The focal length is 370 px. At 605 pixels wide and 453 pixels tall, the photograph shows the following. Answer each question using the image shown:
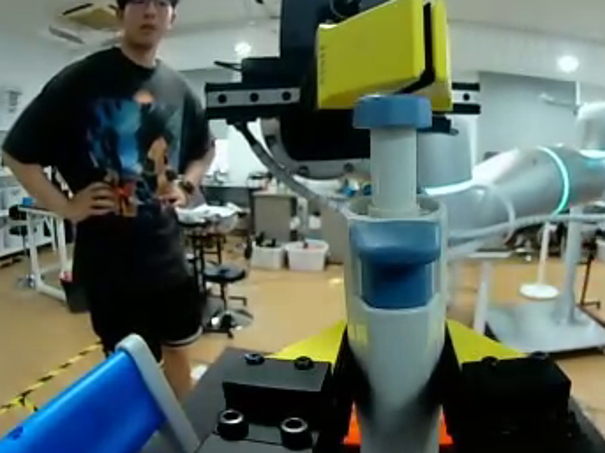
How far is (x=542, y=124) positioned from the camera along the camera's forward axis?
4611mm

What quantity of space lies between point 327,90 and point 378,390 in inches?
3.31

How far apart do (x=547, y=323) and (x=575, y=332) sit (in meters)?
0.225

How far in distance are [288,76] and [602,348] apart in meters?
2.595

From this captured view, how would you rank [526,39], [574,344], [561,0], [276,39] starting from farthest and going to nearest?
[276,39] > [526,39] > [561,0] > [574,344]

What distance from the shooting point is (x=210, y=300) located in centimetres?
291.0

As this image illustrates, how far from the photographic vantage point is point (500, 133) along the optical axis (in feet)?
15.715

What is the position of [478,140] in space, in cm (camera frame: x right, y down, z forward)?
(252.5, -123.9, 487.8)

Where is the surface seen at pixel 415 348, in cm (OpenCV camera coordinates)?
(2.6, 3.0, 8.5)

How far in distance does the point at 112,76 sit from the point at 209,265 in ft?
7.232

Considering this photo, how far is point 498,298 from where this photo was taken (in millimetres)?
2884

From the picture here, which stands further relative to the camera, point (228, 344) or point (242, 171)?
point (242, 171)

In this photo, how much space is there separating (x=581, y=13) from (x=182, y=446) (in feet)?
12.563

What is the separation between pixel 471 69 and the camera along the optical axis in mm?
4627

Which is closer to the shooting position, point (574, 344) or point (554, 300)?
point (574, 344)

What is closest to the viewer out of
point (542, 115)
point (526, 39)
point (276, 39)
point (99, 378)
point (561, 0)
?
point (99, 378)

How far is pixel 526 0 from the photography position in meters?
2.357

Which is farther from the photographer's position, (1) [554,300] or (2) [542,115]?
(2) [542,115]

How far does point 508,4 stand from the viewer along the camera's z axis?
2.502 m

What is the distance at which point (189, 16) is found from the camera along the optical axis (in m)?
3.459

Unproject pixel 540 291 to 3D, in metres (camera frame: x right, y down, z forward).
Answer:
(2.076, 0.648, 2.831)

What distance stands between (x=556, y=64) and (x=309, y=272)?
4.035m

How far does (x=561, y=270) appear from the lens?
3.328 m
